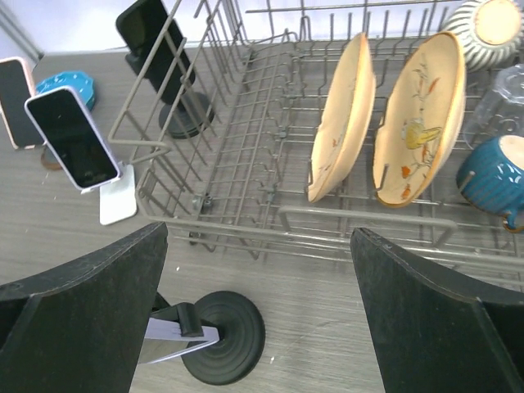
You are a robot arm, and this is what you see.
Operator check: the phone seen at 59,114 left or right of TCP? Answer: left
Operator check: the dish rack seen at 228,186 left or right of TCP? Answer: left
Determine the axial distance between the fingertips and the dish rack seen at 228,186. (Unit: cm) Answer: 27.0 centimetres
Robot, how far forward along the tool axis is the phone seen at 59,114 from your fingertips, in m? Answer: 0.302 metres
